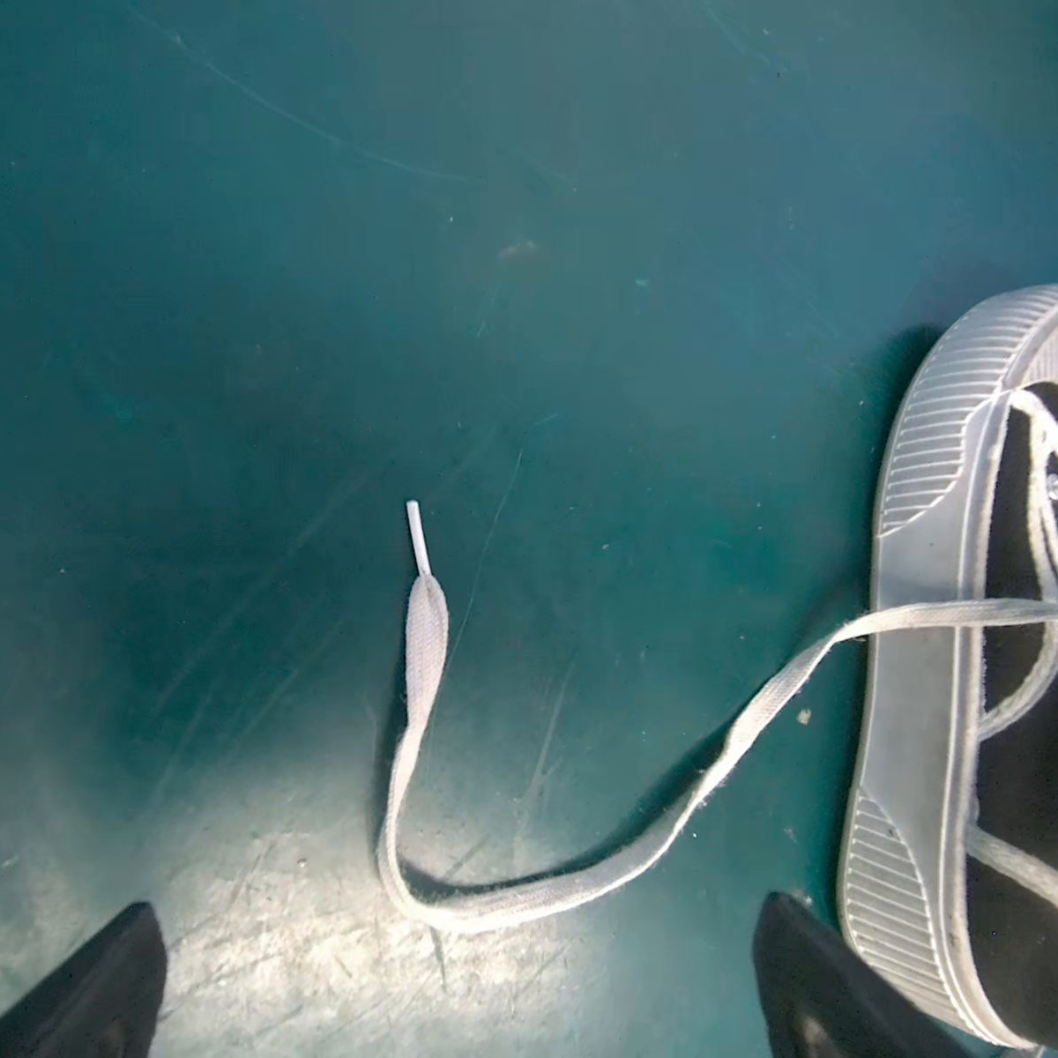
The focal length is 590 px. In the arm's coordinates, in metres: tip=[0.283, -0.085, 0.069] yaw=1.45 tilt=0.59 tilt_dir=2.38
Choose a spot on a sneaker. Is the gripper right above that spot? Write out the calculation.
Sneaker: pixel (1039, 887)
Spot straight below the gripper: (362, 792)
Offset right in the picture ≈ 0.177 m
Offset up in the picture ≈ -0.030 m
Picture right, in the arm's axes = (cos(yaw), sin(yaw)) = (cos(1.45), sin(1.45)) = (0.121, 0.993)
Picture up, in the arm's axes = (-sin(yaw), cos(yaw)) = (-0.993, 0.121)
Move = offset right * picture right + offset up * picture up = 0.177 * (0.121, 0.993) + (-0.030) * (-0.993, 0.121) = (0.051, 0.172) m
Goal = tip + move = (0.283, -0.085) + (0.051, 0.172) = (0.334, 0.087) m
Length of the move = sqrt(0.051^2 + 0.172^2) = 0.179 m
Lined up (within 0.02 m)? 0.179 >= 0.02, so no
